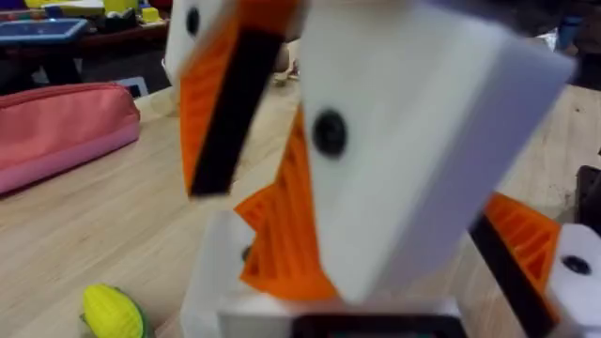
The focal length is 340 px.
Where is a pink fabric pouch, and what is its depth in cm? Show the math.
Position in the image: (56, 127)
Edge pixels: (55, 86), (73, 167)
Size in pixels = √((73 − 55)² + (167 − 86)²) = 83 px
True size ≈ 11.4 cm
Depth = focal length × true size / size in pixels = 340 × 11.4 / 83 = 46.7 cm
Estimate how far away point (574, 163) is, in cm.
51.8
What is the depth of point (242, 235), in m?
0.127
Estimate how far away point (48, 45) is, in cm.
118.1
